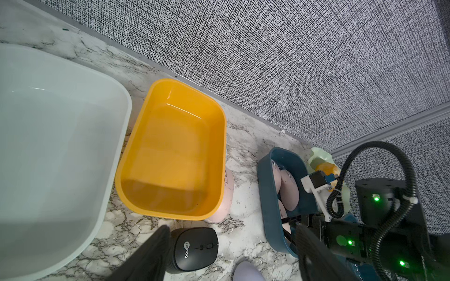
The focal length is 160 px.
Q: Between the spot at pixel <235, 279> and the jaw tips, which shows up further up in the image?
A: The jaw tips
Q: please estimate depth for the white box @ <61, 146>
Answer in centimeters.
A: 22.8 centimeters
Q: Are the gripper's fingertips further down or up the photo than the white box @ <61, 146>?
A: Down
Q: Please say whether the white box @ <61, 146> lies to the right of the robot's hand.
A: No
